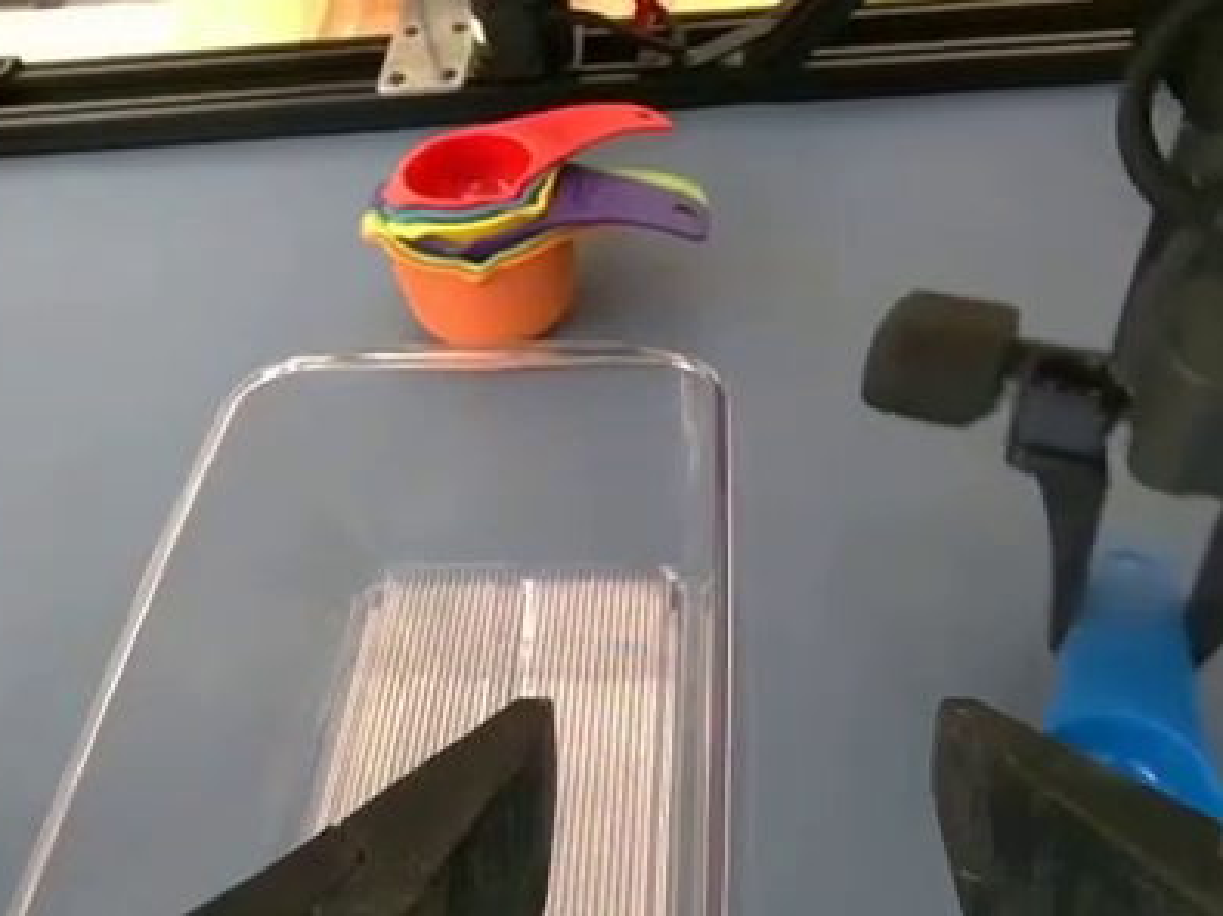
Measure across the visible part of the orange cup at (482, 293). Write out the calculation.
Physical size ≈ 7.2 cm
Edges: (407, 299), (574, 287)
Size in pixels = sqrt((574 - 407)^2 + (299 - 287)^2) = 167 px
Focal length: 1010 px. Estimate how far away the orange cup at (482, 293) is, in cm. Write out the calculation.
Depth = focal length * physical size / size in pixels = 1010 * 7.2 / 167 = 43.5 cm
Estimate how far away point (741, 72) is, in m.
0.552
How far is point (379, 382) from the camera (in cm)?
31.8
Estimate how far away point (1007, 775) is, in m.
0.088
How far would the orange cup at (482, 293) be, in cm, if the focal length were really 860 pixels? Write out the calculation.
Depth = focal length * physical size / size in pixels = 860 * 7.2 / 167 = 37.1 cm
